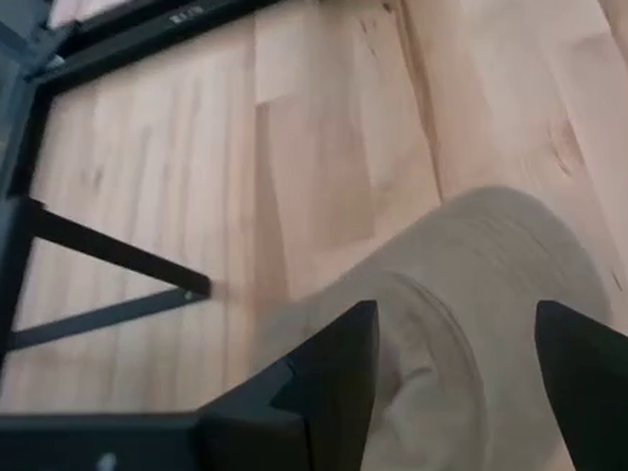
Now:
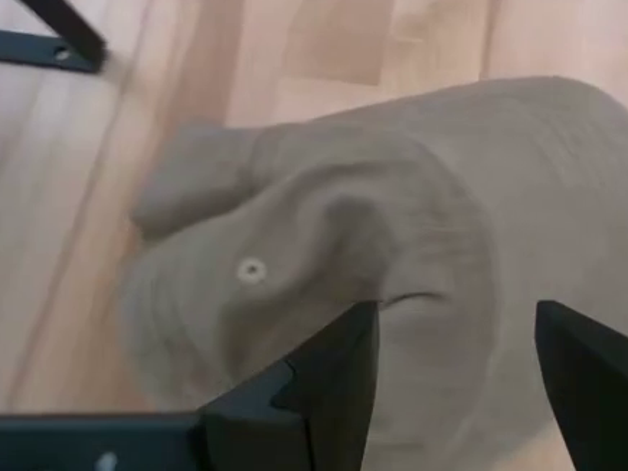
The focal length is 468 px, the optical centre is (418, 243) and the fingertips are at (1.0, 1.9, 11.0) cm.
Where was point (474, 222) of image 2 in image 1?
[439, 315]
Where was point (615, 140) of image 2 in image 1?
[524, 222]
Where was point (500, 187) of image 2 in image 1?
[453, 284]
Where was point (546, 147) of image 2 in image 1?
[479, 244]
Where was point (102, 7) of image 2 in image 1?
[200, 257]
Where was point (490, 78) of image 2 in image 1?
[446, 199]
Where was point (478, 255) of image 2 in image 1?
[447, 335]
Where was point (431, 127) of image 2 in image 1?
[403, 258]
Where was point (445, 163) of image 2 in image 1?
[415, 280]
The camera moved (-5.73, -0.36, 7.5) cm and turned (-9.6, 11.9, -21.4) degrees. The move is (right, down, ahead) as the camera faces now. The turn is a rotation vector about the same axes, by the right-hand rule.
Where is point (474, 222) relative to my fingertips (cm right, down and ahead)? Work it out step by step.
In image 1: (439, 315)
Lens distortion: small
Without the rotation = (439, 315) rotated by (9.6, -11.9, 21.4) degrees = (330, 223)
Shift in x = 330 - 474 = -144 px
Pixels from centre = 330 - 418 = -88 px
Depth = (focal length * move right - pixels from centre * move ahead) / shift = (468 * (-5.73) - (-88) * 7.5) / (-144) = (-2681.64 - (-660)) / (-144) = -2021.64 / (-144) = 14.0 cm
Right of the camera = (x - centre x) * depth / focal length = (474 - 418) * 14.0 / 468 = 1.7 cm
Down from the camera = (y - centre y) * depth / focal length = (222 - 243) * 14.0 / 468 = -0.6 cm
Offset = (right, down, depth) - fingertips = (1.7, -0.6, 14.0) - (1.0, 1.9, 11.0) = (0.7, -2.5, 3.0) cm
If I closed now, would that point be between the fingertips? no
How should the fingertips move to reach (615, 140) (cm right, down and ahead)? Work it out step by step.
In image 1: (524, 222)
Lens distortion: small
Without the rotation = (524, 222) rotated by (9.6, -11.9, 21.4) degrees = (443, 168)
Shift in x = 443 - 615 = -172 px
Pixels from centre = 443 - 418 = 25 px
Depth = (focal length * move right - pixels from centre * move ahead) / shift = (468 * (-5.73) - 25 * 7.5) / (-172) = (-2681.64 - 187.5) / (-172) = -2869.14 / (-172) = 16.7 cm
Right of the camera = (x - centre x) * depth / focal length = (615 - 418) * 16.7 / 468 = 7.0 cm
Down from the camera = (y - centre y) * depth / focal length = (140 - 243) * 16.7 / 468 = -3.7 cm
Offset = (right, down, depth) - fingertips = (7.0, -3.7, 16.7) - (1.0, 1.9, 11.0) = (6.0, -5.6, 5.7) cm
If I closed now, would that point be between the fingertips? no
